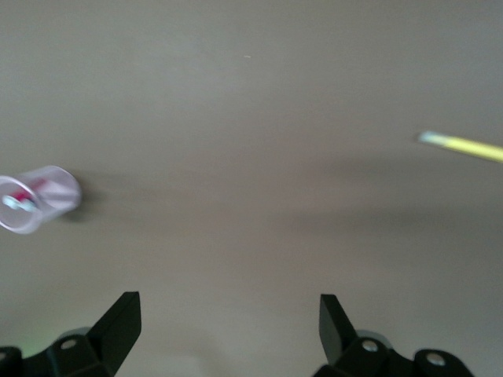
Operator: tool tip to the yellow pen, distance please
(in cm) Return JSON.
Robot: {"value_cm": 44.7}
